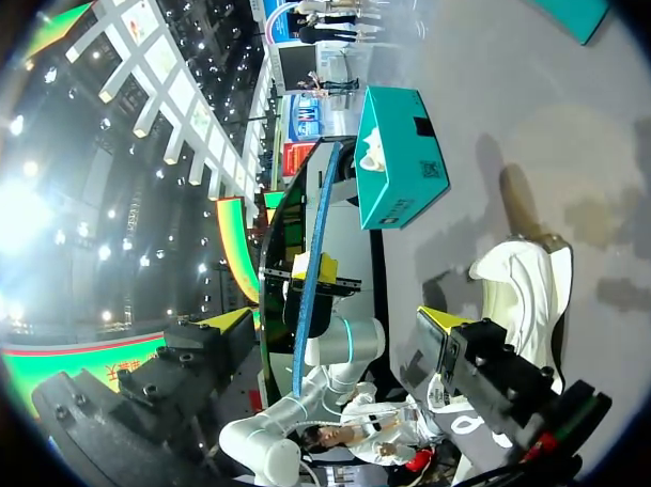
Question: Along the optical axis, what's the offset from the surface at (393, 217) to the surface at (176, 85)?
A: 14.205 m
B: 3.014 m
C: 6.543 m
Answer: B

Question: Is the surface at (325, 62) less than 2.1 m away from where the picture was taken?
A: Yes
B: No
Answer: B

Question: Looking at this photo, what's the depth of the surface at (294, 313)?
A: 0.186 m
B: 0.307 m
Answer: B

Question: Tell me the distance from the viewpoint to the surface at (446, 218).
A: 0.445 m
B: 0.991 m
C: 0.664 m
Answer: A

